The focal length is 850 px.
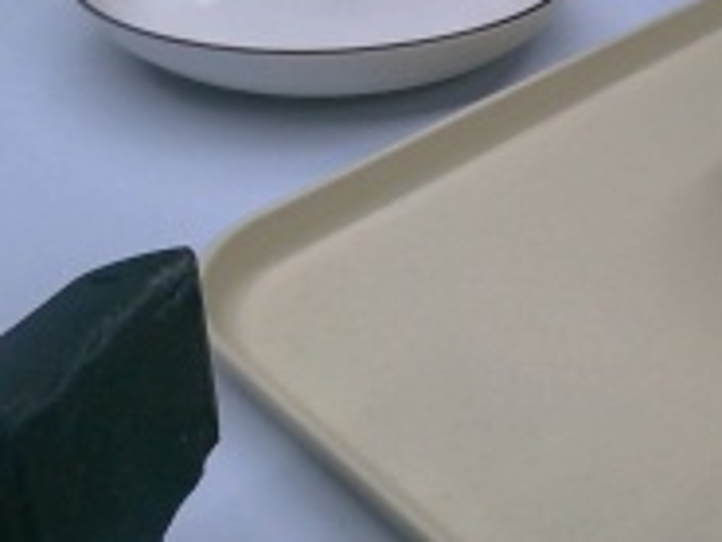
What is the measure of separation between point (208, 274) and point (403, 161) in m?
0.065

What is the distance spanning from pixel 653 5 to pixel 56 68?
0.229 metres

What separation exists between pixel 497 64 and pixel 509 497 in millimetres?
189

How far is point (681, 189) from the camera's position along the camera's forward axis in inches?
9.41

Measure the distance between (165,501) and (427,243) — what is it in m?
0.149

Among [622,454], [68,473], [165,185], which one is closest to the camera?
[68,473]

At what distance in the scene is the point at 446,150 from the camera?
25.0 cm

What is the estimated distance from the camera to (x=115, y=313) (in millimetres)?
83

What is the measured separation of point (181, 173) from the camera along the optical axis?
10.48 inches

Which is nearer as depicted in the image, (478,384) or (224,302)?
(478,384)

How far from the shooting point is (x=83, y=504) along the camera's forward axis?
0.074 meters

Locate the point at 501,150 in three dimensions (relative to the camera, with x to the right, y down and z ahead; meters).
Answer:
(0.043, -0.037, 0.260)

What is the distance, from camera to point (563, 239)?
22.4cm

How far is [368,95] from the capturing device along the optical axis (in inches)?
11.65

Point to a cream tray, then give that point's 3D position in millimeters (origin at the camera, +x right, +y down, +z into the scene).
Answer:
(521, 387), at (36, 26, 185)

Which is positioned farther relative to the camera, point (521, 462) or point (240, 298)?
point (240, 298)

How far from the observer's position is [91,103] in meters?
0.303

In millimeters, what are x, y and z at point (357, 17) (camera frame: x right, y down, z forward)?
(0, -96, 337)
